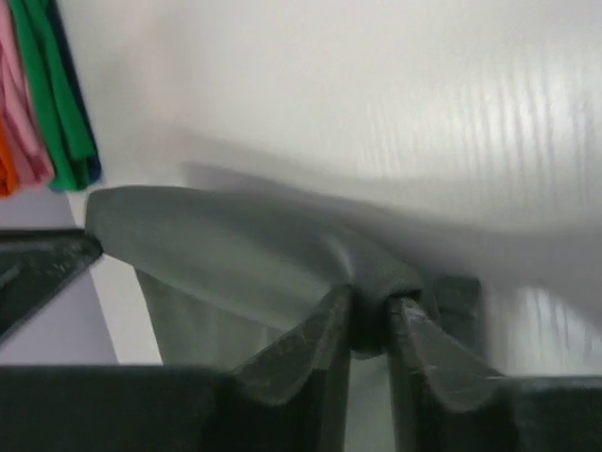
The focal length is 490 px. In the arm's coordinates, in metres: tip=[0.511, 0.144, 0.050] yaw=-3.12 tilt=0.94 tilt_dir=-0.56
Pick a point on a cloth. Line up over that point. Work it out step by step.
Cloth: at (226, 241)
Where the gripper would land: (431, 270)
Offset right in the picture ≈ -0.090 m
Offset up in the picture ≈ -0.009 m (as if seen from straight overhead; perspective puts the point's pixel above the landing spot)
Picture right, in the arm's axes = (cos(yaw), sin(yaw)) = (cos(-3.12), sin(-3.12)) = (-1.000, -0.022)
Picture up, in the arm's axes = (-sin(yaw), cos(yaw)) = (0.022, -1.000)
Move = offset right × picture right + offset up × picture up = -0.090 × (-1.000, -0.022) + (-0.009) × (0.022, -1.000) = (0.090, 0.011) m
Target = tip + move = (0.511, 0.144) + (0.090, 0.011) = (0.601, 0.155) m
Length of the move = √(0.090² + 0.011²) = 0.091 m
Lined up before moving (within 0.02 m)? 0.091 ≥ 0.02, so no
